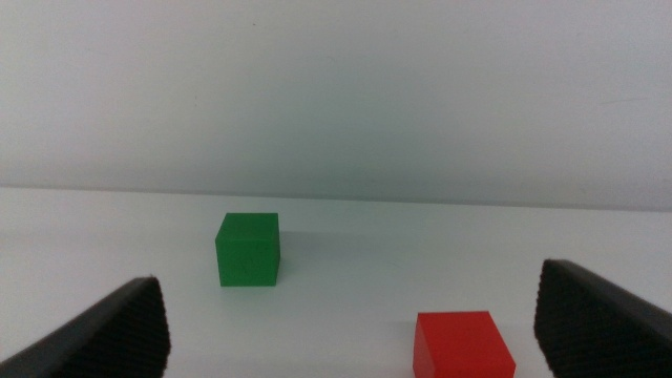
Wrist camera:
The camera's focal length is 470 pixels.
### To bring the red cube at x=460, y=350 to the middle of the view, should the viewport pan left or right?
right

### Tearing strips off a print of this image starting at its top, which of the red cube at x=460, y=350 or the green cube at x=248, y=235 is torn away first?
the green cube

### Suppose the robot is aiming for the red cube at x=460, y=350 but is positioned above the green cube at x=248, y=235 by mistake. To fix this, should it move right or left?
right

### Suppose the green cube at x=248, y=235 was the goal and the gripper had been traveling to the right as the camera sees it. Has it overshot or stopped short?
overshot

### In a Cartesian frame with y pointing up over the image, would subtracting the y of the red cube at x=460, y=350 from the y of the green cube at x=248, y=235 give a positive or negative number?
positive

